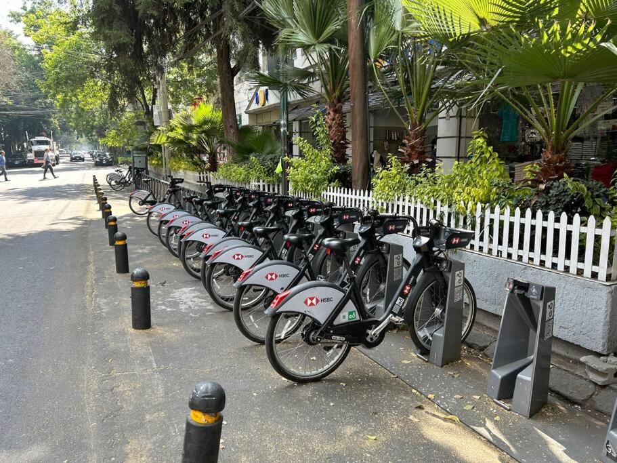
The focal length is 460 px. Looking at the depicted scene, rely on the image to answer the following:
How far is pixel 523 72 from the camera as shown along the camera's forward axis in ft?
12.6

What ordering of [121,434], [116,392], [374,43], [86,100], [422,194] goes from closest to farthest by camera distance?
[121,434], [116,392], [422,194], [374,43], [86,100]

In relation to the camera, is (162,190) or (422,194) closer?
(422,194)

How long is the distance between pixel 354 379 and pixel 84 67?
21723 millimetres

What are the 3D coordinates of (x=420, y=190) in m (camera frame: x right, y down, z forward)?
(1.51, -0.56, 6.27)

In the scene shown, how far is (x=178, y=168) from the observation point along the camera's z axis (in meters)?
17.6

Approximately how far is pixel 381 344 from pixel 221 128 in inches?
436

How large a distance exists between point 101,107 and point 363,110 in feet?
93.3

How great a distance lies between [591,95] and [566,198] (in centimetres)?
334

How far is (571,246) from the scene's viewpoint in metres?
4.34

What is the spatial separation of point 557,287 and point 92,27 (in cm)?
1438

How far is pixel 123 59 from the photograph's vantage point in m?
13.3

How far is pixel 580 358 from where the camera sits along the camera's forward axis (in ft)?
13.5

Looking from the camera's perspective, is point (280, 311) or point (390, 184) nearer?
point (280, 311)

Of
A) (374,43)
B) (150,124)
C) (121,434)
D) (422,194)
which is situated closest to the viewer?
(121,434)

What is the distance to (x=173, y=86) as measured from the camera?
2572 cm

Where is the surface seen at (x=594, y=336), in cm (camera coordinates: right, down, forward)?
(249, 91, 403)

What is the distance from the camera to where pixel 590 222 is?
4.07 meters

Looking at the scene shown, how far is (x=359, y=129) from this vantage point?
738cm

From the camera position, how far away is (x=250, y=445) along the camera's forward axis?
3098mm

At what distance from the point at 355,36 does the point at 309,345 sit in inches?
201

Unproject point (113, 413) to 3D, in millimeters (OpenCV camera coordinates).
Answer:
(-1473, 1371, 3504)

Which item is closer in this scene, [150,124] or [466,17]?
[466,17]
